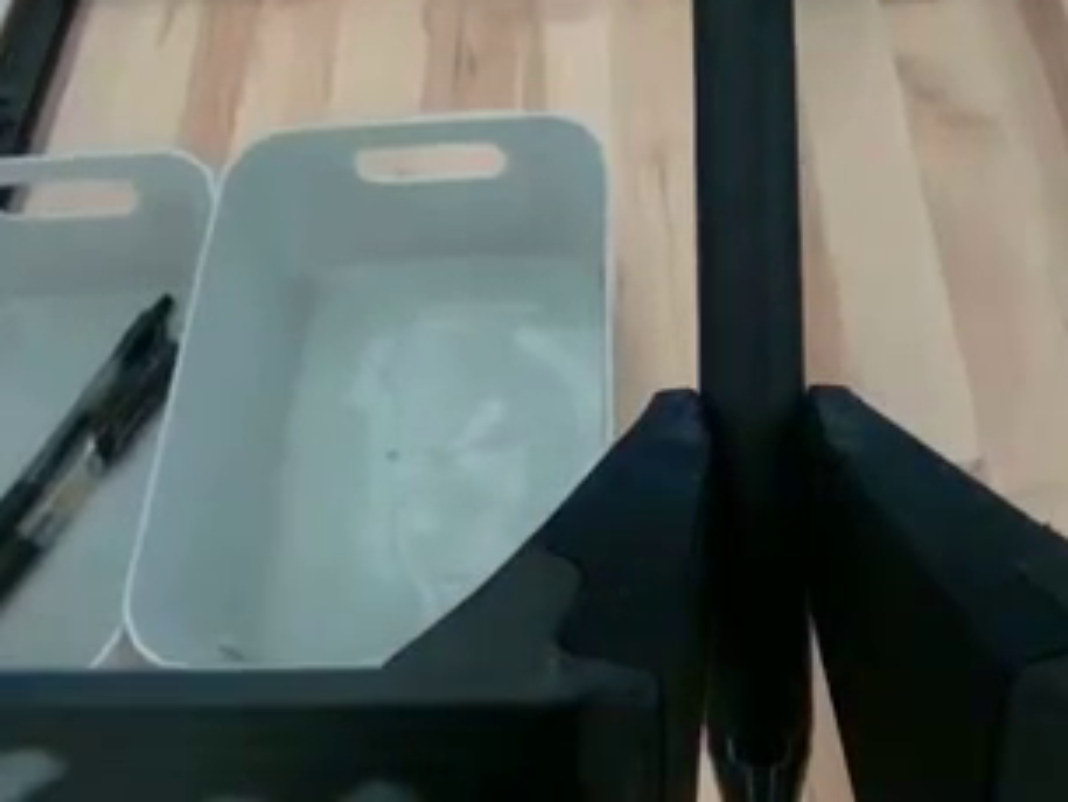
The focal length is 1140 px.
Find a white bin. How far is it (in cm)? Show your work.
Position in the image: (390, 411)
Opposite edges: (176, 392), (607, 392)
Size in the image = 607 - 176 = 431 px
Actual size ≈ 15.4 cm
Depth = focal length × actual size / size in the image = 1140 × 15.4 / 431 = 40.7 cm
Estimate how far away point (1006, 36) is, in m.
0.532
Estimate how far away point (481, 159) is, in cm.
46.0
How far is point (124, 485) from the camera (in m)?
0.422
